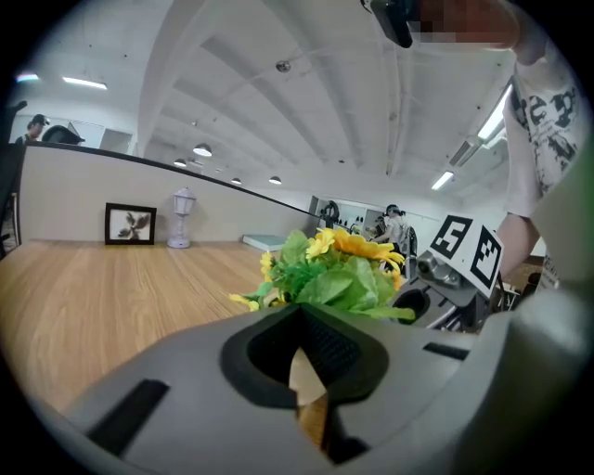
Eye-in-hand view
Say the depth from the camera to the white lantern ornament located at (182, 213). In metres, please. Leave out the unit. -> 0.35
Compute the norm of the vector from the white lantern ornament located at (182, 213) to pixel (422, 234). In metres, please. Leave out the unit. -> 5.61
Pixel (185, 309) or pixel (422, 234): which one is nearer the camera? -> pixel (185, 309)
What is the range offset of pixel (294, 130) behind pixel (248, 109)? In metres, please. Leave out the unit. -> 0.72
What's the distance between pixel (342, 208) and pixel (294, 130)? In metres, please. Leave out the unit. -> 3.65
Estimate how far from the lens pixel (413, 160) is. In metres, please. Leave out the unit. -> 2.92
